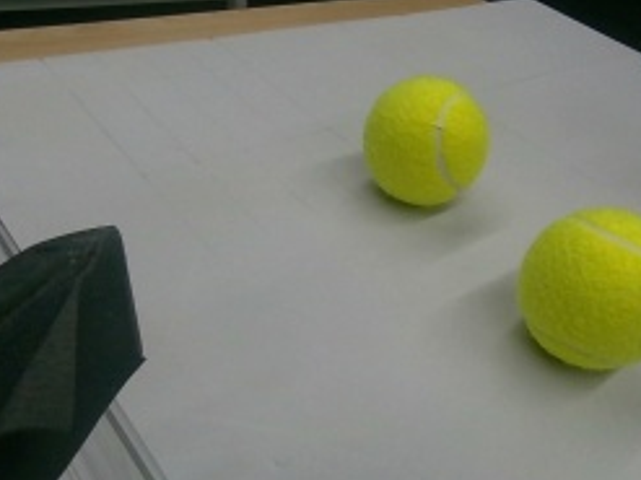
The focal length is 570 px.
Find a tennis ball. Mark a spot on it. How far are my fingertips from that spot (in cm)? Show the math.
Where the fingertips would meet: pixel (414, 258), depth ~ 10.8 cm
Tennis ball: pixel (600, 289), depth ~ 20.9 cm
Forward = object depth - fingertip depth = 20.9 - 10.8 = 10.1 cm
Right of the fingertips ~ 7.4 cm
Down from the fingertips ~ 0.7 cm
Total distance = sqrt(forward**2 + right**2 + down**2) = sqrt(10.1**2 + 7.4**2 + 0.7**2) = 12.5 cm
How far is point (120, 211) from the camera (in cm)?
27.1
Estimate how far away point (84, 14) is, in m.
1.513
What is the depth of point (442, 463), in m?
0.201
